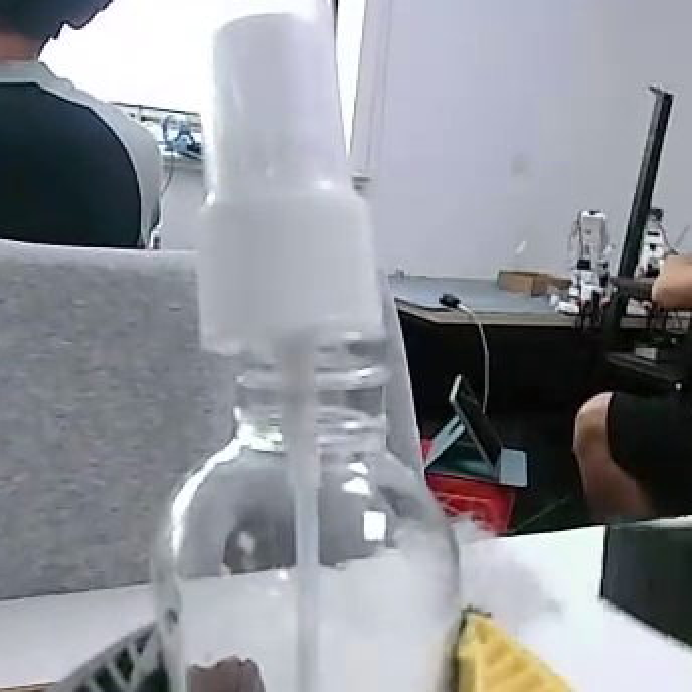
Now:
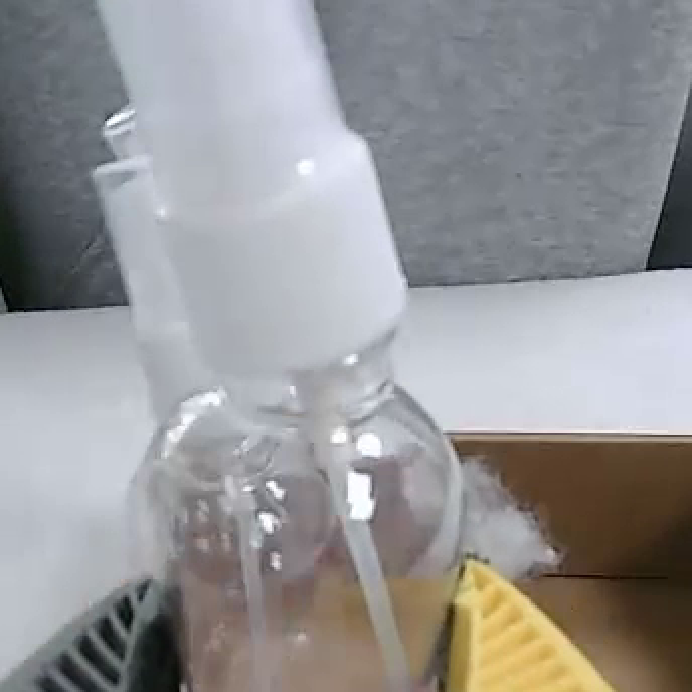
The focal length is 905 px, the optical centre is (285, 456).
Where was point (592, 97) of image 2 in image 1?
[162, 453]
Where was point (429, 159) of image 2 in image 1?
[43, 500]
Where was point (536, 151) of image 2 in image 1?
[126, 491]
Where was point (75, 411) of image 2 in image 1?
out of view
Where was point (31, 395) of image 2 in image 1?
out of view
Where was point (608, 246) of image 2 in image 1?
hidden
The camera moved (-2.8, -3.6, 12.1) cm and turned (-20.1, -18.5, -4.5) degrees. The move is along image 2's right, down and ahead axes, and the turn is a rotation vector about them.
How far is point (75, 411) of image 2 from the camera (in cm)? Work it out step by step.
Match in image 1: out of view, so can't triangulate
Estimated depth ≈ 42.1 cm
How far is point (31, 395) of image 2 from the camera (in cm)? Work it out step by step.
Match in image 1: out of view, so can't triangulate
Estimated depth ≈ 43.3 cm
